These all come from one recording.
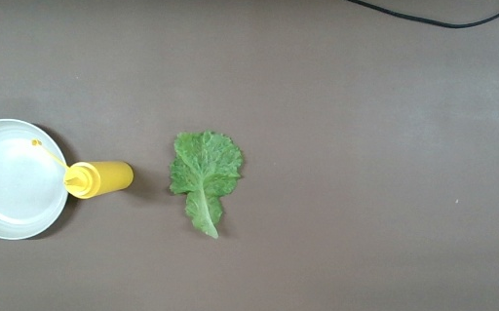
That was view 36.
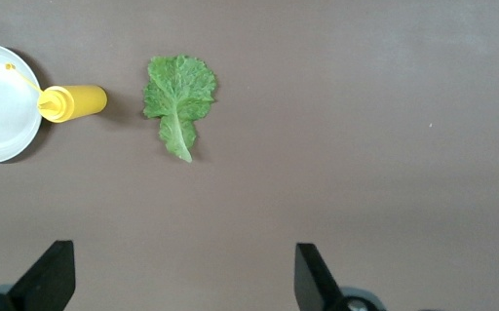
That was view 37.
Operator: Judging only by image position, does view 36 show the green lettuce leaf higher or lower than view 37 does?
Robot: lower
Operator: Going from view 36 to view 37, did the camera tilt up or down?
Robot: down
